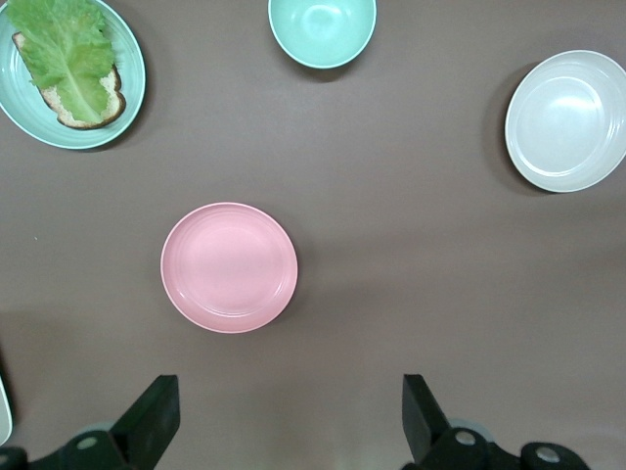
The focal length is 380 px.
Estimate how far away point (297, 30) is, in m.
0.503
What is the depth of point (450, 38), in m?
0.529
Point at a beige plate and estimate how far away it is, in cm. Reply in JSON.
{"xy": [567, 119], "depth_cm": 55.2}
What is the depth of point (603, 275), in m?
0.611
